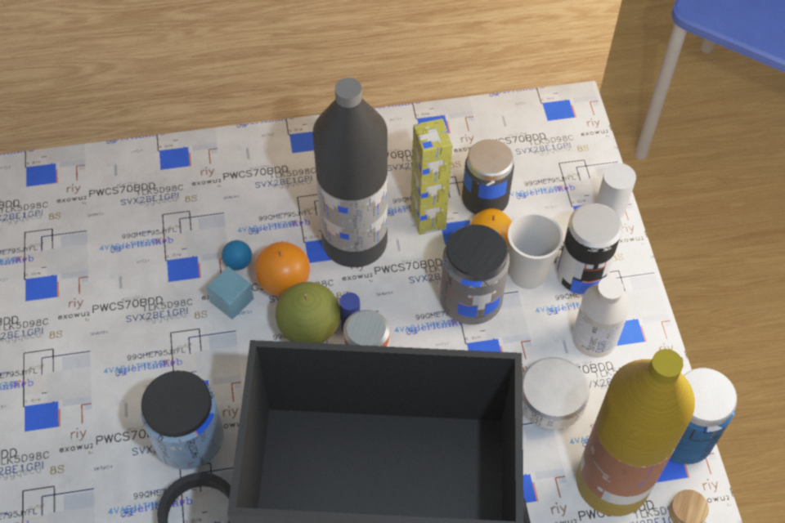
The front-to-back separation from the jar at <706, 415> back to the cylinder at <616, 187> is 0.22m.
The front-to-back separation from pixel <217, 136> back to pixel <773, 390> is 0.69m.
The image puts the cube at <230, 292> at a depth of 1.45m.
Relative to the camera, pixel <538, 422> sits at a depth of 1.38m.
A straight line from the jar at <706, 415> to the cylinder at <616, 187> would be 0.35m long.
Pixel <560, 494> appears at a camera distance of 1.35m.
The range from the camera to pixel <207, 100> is 1.58m.
